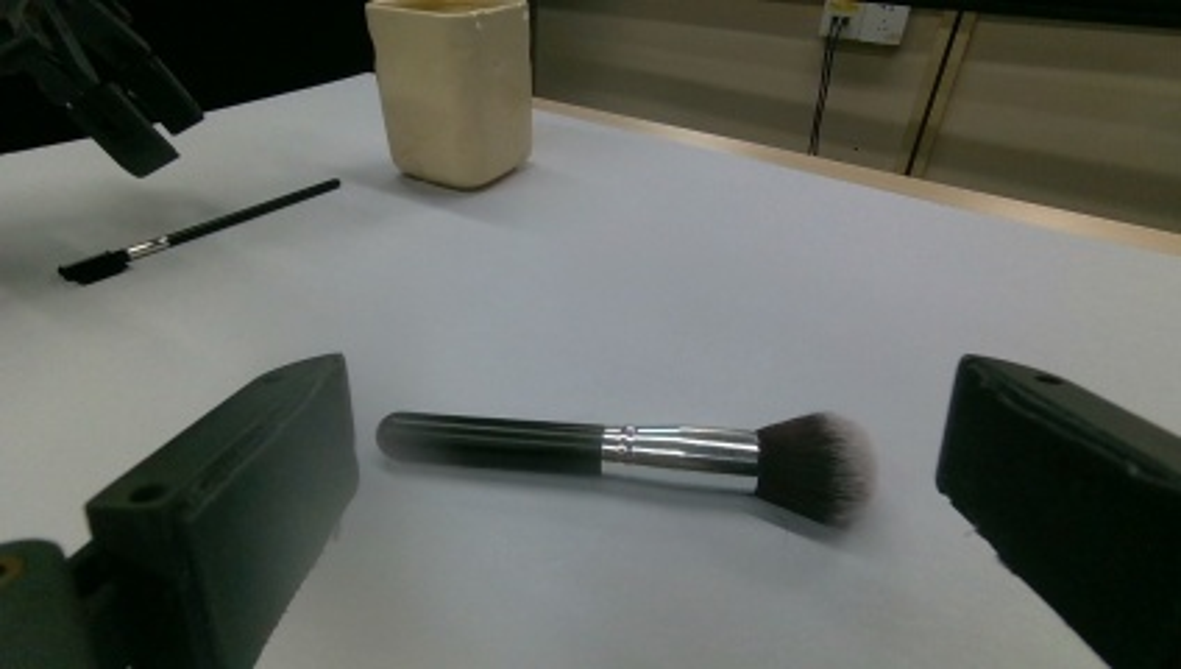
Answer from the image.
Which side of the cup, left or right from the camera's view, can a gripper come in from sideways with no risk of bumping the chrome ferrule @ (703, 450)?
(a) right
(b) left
(b) left
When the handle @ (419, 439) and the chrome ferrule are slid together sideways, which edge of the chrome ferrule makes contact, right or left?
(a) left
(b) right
(a) left
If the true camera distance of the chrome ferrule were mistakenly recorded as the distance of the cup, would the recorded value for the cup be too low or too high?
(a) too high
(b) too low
(b) too low
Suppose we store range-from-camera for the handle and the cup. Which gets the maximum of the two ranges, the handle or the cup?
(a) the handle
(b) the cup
(b) the cup
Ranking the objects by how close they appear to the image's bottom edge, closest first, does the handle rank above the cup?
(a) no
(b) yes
(b) yes
